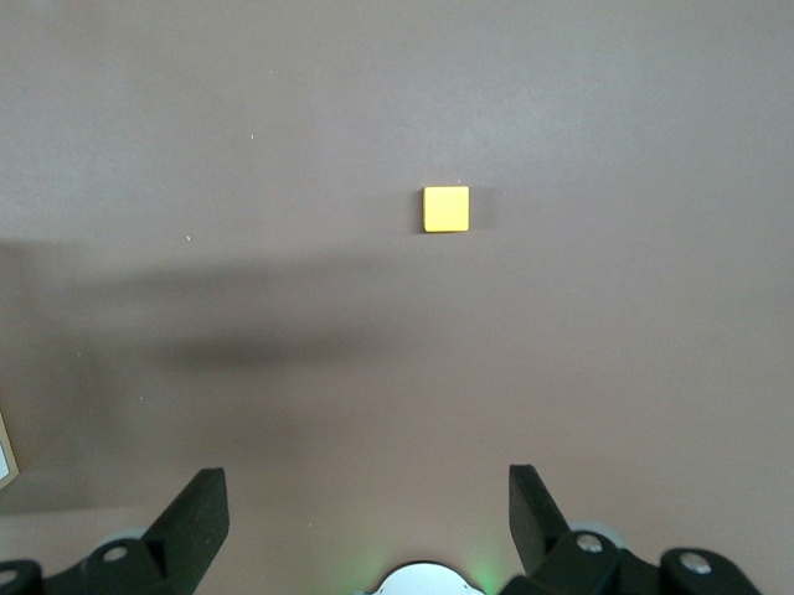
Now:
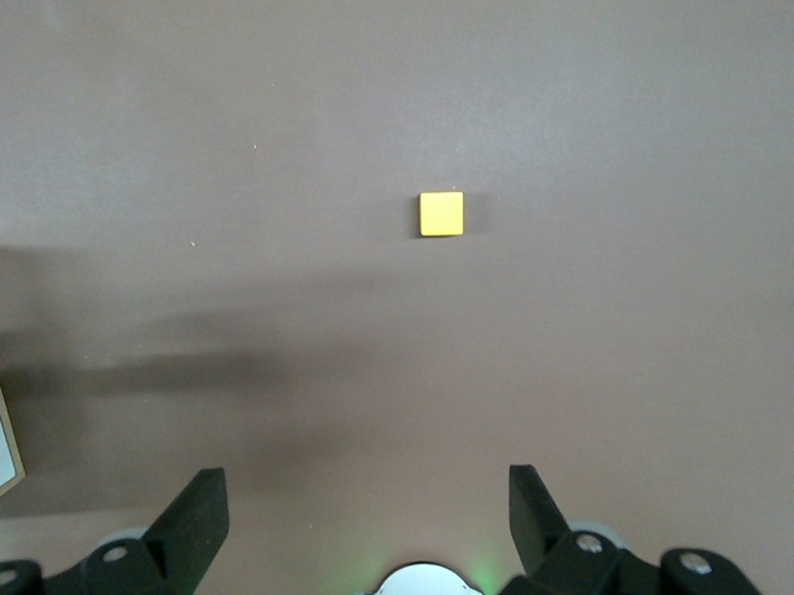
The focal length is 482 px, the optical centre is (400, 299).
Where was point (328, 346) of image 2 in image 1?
[328, 343]
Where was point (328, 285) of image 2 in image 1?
[328, 281]
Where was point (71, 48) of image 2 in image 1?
[58, 31]
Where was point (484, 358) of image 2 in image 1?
[488, 357]
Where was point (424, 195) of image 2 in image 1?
[429, 189]
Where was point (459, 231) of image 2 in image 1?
[464, 227]
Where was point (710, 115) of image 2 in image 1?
[725, 108]
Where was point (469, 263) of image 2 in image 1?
[474, 259]
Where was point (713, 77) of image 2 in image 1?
[730, 68]
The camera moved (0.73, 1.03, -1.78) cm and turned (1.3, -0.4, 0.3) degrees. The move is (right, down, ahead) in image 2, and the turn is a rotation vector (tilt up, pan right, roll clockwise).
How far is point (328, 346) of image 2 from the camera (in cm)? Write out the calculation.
Same point in image 1: (328, 343)
Lens distortion: small
With the camera's turn undone = (328, 343) rotated by (-1.3, 0.4, -0.3) degrees = (332, 354)
Shift in y = 354 − 346 = 8 px, too small to triangulate
Depth ≈ 65.4 cm
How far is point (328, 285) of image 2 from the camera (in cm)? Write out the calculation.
Same point in image 1: (328, 281)
Lens distortion: small
With the camera's turn undone = (328, 281) rotated by (-1.3, 0.4, -0.3) degrees = (331, 292)
Shift in y = 292 − 285 = 7 px, too small to triangulate
Depth ≈ 63.7 cm
